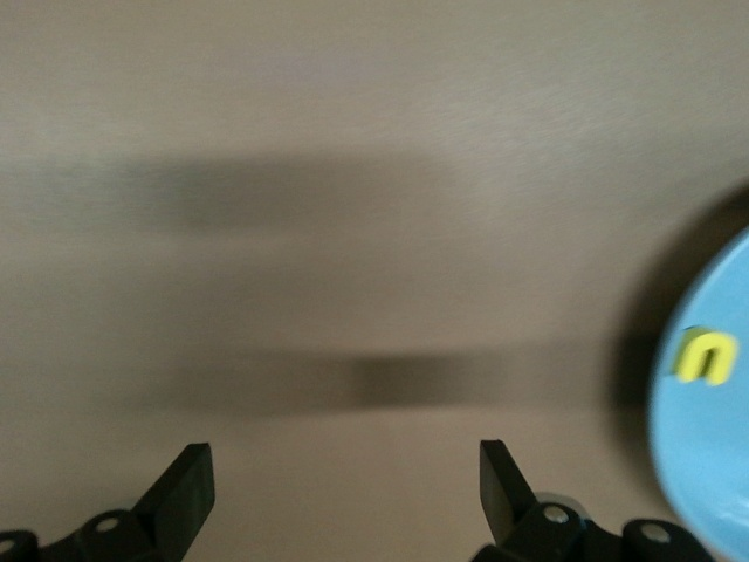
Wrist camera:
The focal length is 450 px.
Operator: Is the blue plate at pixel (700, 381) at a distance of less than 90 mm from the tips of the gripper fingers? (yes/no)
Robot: No
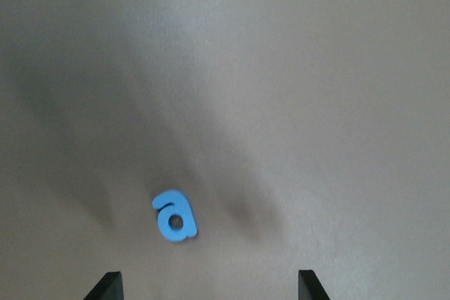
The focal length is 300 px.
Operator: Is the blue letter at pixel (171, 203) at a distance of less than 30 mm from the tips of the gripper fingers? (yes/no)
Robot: No
